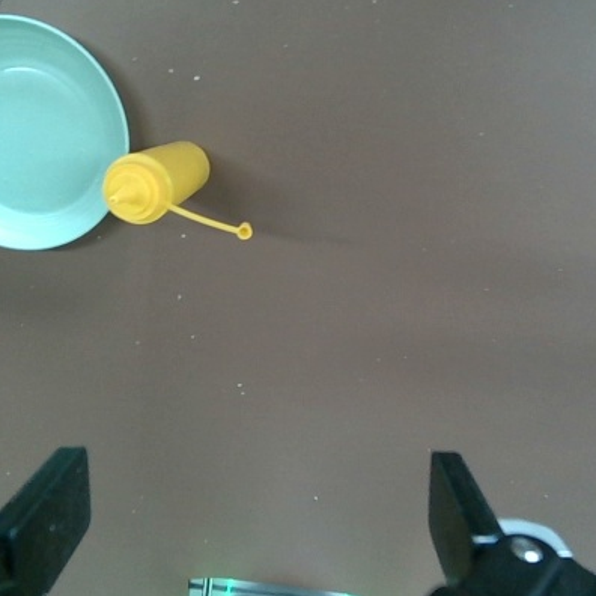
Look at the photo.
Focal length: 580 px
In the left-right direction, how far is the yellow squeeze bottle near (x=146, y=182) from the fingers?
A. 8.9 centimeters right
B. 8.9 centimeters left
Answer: B. 8.9 centimeters left
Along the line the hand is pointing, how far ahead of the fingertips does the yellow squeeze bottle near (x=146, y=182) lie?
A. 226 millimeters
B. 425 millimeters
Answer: A. 226 millimeters
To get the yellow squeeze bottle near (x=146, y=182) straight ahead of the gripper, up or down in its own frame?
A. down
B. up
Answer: B. up
